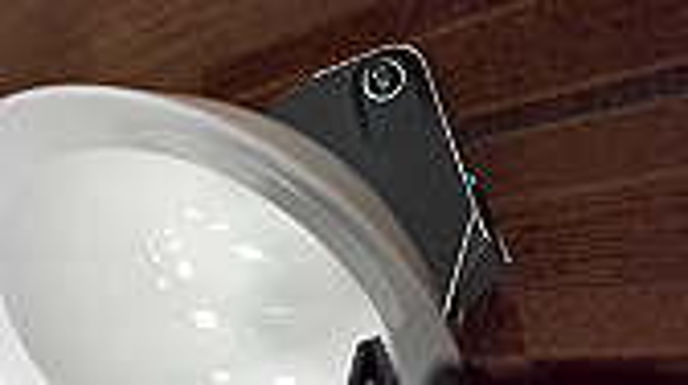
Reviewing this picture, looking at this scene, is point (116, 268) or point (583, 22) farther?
point (583, 22)

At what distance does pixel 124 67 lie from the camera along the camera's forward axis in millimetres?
1032

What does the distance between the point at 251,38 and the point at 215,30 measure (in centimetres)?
11.0

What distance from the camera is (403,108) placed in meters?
0.50

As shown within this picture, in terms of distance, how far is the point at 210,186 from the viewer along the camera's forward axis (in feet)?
0.49

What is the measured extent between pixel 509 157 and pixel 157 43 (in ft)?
3.00

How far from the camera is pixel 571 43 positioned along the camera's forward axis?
63.5cm

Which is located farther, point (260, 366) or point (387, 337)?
point (260, 366)

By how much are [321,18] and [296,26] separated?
0.06 meters

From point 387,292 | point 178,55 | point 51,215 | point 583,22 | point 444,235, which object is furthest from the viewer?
point 178,55

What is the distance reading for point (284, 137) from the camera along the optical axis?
0.12 meters

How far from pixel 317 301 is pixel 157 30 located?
1.05 metres

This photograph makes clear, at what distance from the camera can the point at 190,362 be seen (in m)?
0.17

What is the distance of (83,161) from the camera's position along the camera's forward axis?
143 millimetres

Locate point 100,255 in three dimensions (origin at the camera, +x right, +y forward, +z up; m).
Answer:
(-0.103, 0.158, -0.027)

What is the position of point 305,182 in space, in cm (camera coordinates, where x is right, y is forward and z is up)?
(-1.1, 11.0, 0.3)

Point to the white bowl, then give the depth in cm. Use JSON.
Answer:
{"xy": [194, 255], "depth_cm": 16.0}

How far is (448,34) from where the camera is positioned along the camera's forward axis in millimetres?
708
